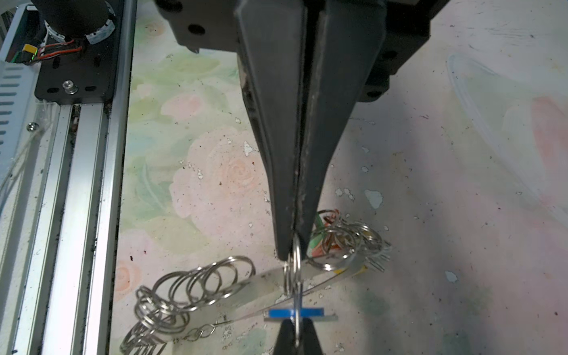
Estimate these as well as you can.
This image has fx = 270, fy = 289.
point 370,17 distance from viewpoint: 7.8 centimetres.
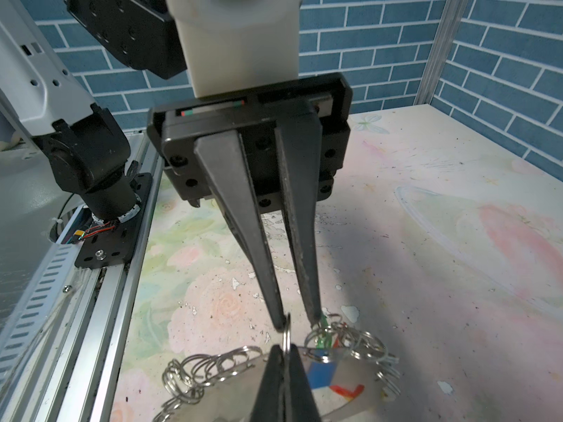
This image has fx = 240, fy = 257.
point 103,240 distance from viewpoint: 34.2 centimetres.
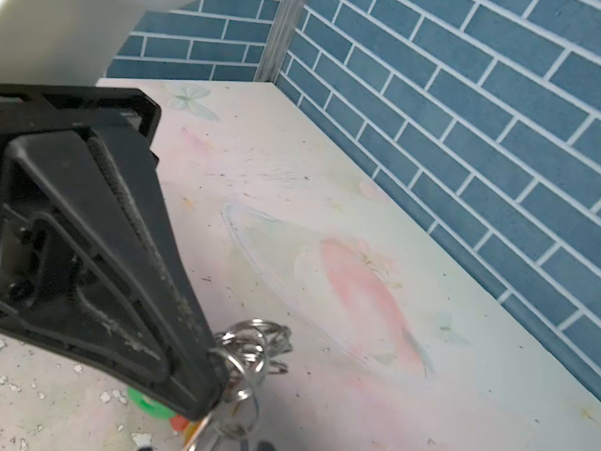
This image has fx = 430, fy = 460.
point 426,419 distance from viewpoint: 42.9 centimetres.
